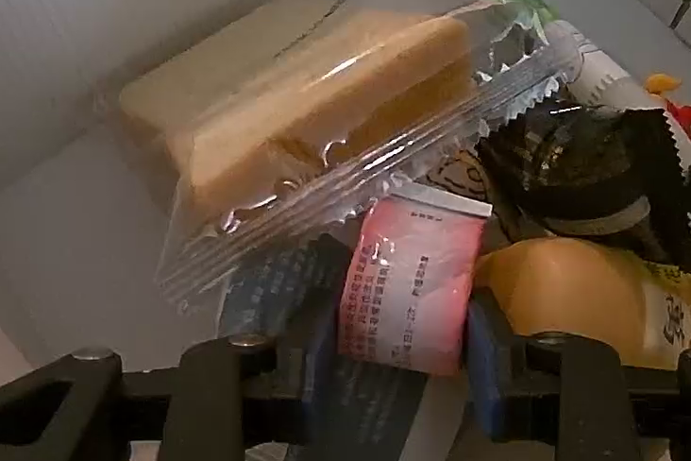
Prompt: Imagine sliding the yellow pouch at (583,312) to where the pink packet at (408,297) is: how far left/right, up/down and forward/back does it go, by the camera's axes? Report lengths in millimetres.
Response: Left 39 mm; up 6 mm; back 7 mm

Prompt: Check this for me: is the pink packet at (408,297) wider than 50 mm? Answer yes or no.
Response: No

